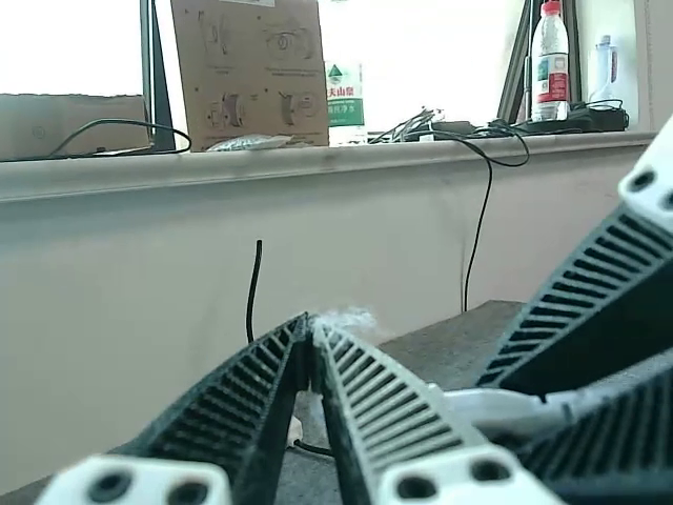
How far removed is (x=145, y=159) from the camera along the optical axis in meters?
0.474

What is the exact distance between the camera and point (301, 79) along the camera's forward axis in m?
0.613

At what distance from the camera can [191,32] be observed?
1.685 feet

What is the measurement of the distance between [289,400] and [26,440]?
441 millimetres

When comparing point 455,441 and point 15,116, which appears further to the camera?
point 15,116

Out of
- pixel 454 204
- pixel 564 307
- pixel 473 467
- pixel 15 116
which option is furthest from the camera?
pixel 454 204

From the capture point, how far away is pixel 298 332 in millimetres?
126

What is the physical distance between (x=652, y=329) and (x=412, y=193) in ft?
2.094

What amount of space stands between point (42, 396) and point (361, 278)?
41.6cm

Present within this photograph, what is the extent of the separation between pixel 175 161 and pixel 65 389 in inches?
9.71

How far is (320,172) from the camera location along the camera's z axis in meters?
0.626

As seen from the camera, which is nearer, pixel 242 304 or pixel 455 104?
pixel 242 304

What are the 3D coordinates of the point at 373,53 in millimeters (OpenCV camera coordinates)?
(71, -377, 895)

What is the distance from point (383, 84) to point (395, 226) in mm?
330

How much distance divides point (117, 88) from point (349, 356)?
673mm

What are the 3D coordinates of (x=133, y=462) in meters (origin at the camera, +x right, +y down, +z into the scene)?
(-0.033, 0.034, 0.077)

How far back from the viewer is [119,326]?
1.590 feet

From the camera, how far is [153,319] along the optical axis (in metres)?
0.507

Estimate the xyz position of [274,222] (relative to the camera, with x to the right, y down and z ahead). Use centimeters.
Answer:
(-7.7, -3.9, 59.5)

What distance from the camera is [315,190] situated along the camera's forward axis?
0.633m

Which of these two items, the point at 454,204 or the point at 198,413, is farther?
the point at 454,204

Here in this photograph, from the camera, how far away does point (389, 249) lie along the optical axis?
0.737 meters

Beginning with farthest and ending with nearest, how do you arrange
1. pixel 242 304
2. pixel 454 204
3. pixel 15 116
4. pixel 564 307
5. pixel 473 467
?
pixel 454 204
pixel 242 304
pixel 15 116
pixel 564 307
pixel 473 467
